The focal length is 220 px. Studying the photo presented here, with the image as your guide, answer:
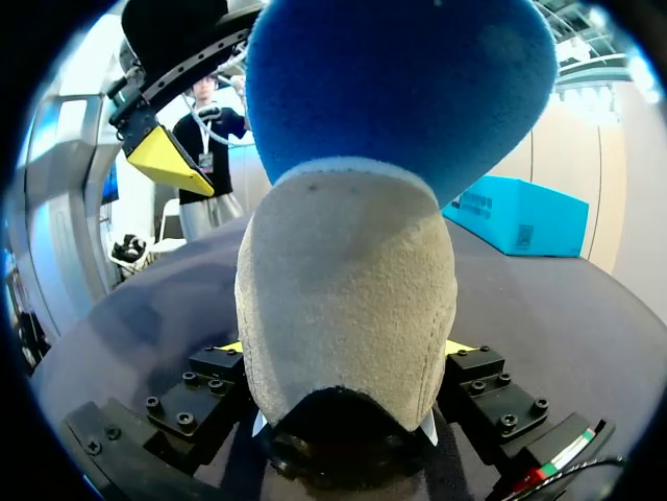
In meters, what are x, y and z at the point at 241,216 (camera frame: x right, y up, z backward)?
(-0.329, 0.124, -0.612)

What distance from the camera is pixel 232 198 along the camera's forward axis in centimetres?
124.4

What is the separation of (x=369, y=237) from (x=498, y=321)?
0.190 m

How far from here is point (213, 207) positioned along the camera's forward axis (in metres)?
1.162

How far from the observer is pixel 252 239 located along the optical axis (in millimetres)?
63

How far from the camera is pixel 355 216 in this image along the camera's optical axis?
57mm

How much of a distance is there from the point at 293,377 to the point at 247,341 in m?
0.020

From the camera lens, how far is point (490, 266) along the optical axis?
0.935 feet

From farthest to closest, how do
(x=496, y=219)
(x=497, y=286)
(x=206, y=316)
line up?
(x=496, y=219), (x=497, y=286), (x=206, y=316)

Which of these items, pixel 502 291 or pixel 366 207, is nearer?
pixel 366 207

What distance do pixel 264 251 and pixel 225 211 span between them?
1.395 m

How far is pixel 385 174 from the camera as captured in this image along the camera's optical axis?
5.7cm

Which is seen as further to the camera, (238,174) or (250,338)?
(238,174)

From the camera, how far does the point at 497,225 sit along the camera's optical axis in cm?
35.6

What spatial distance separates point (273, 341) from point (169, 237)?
242.5 centimetres

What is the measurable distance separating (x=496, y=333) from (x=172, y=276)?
1.317ft

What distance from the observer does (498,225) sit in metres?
0.352

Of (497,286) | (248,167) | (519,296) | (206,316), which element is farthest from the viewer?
(248,167)

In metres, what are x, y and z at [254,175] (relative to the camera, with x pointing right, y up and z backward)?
(-0.882, 0.767, -1.844)

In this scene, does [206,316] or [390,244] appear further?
[206,316]

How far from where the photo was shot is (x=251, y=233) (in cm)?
6.4

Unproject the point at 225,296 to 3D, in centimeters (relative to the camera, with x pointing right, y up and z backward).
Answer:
(-13.3, -4.3, -20.9)

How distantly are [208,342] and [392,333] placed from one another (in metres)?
0.160
